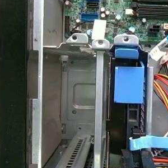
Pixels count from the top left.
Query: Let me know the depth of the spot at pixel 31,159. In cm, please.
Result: Somewhere near 15.9 cm.
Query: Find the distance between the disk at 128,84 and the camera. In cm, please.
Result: Looks like 15.5 cm.
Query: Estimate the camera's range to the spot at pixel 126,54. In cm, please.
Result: Around 14.9 cm.
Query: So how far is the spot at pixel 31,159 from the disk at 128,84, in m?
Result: Straight line: 0.083 m.
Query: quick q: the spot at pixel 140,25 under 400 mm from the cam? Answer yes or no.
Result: yes
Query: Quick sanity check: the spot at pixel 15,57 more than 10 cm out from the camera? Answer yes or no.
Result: yes
